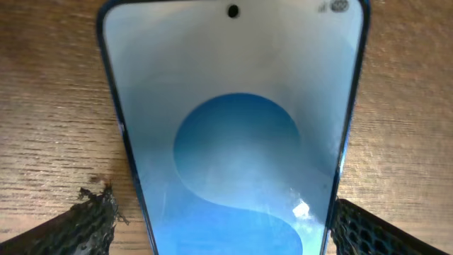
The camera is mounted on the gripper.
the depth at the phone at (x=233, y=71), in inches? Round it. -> 3 inches
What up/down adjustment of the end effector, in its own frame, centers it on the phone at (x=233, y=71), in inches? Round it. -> 2 inches up
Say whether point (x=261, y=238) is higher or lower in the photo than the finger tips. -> lower
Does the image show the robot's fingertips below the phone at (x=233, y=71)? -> yes
